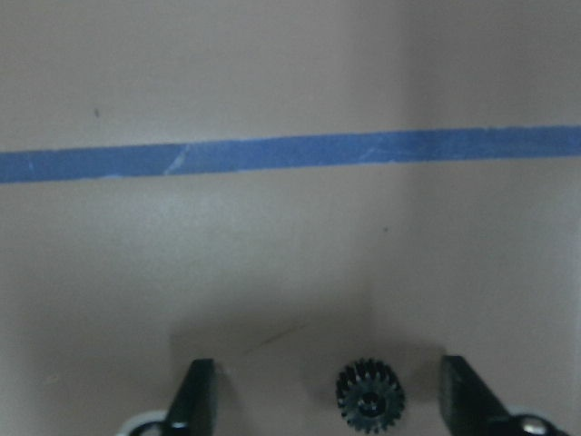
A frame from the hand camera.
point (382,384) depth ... 147 millimetres
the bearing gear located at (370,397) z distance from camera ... 148 millimetres
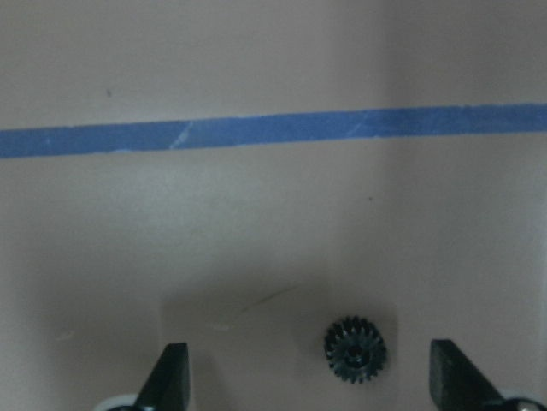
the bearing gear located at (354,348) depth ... 147 millimetres
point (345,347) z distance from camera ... 147 millimetres
